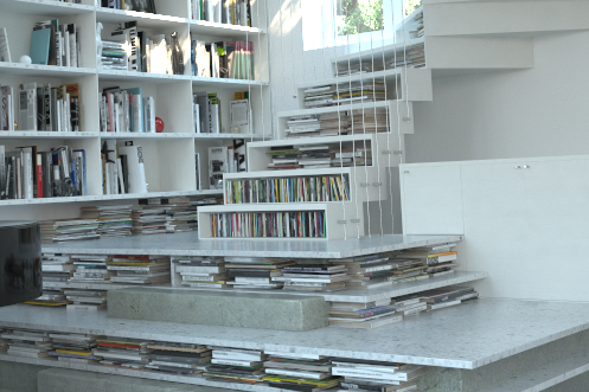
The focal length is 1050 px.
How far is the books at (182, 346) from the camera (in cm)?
436.5
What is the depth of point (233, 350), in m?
4.152
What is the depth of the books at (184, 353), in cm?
436.2
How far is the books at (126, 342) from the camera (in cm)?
455.8
